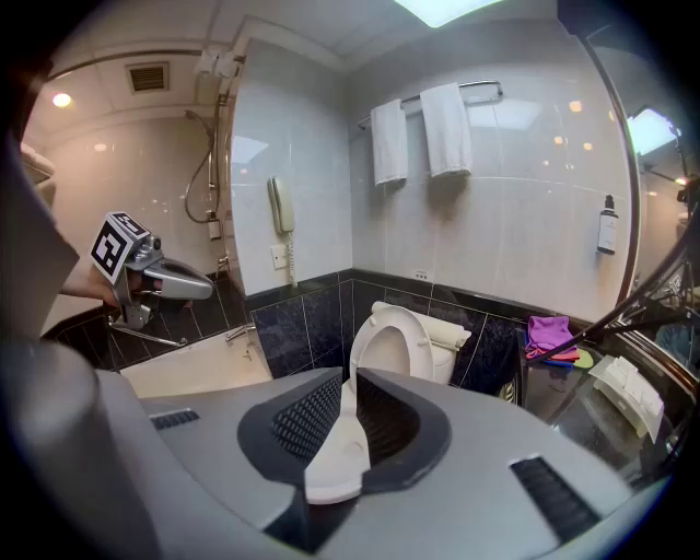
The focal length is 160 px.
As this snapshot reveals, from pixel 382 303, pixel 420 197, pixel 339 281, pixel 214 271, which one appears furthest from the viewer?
pixel 214 271

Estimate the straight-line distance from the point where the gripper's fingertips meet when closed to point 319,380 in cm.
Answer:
2.3

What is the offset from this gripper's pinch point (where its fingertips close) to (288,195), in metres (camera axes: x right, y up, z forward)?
(-0.221, 0.380, 0.427)

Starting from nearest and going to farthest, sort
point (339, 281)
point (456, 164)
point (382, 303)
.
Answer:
point (456, 164) → point (382, 303) → point (339, 281)

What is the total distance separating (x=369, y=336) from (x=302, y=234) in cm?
51.7

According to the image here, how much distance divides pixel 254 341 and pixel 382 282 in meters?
0.77

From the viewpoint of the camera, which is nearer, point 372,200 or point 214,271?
point 372,200

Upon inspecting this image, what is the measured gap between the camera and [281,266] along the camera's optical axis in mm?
633

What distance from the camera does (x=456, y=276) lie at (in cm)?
56.2

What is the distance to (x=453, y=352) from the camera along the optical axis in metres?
0.55

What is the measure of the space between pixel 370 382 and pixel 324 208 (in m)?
0.78

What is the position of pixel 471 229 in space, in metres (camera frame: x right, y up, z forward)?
(0.418, 0.195, 0.481)

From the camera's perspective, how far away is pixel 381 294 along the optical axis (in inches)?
33.26

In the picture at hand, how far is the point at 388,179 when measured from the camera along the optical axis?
0.55 meters

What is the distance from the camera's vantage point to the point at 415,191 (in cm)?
58.3

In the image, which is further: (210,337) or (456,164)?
(210,337)

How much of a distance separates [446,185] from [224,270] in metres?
1.45

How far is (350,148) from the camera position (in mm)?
723

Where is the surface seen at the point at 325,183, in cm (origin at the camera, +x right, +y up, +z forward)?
(-12.1, 47.9, 69.5)

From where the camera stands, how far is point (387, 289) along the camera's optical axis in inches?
31.79

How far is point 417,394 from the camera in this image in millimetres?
69

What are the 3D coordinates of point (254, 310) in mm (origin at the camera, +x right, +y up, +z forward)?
(-382, -97, 593)

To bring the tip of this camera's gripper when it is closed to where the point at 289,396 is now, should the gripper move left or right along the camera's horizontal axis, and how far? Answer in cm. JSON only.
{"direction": "left", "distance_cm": 2.1}

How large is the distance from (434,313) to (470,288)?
0.19 metres

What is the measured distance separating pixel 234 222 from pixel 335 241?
464 millimetres

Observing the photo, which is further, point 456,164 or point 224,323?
point 224,323

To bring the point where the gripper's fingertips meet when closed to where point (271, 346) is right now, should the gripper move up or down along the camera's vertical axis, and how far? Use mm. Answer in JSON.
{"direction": "down", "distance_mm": 221}
